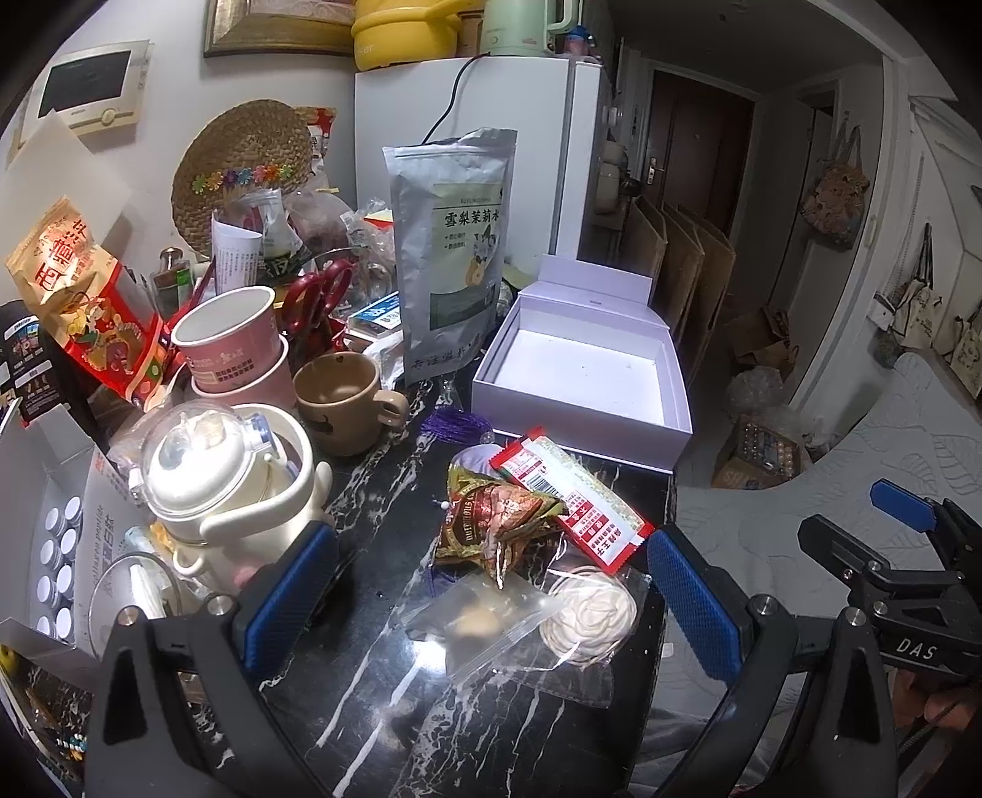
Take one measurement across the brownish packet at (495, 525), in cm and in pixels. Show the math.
Real size ~ 6.1 cm
Endpoints: (482, 568), (509, 483)
Size in pixels = sqrt((509 - 482)**2 + (568 - 483)**2) = 89 px
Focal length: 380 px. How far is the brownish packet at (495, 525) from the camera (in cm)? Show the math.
Depth = focal length * real size / size in pixels = 380 * 6.1 / 89 = 26.0 cm
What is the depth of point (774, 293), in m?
1.986
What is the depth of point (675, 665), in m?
0.419
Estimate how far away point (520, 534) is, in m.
0.246
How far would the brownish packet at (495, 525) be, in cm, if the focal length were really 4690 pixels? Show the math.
Depth = focal length * real size / size in pixels = 4690 * 6.1 / 89 = 321.4 cm
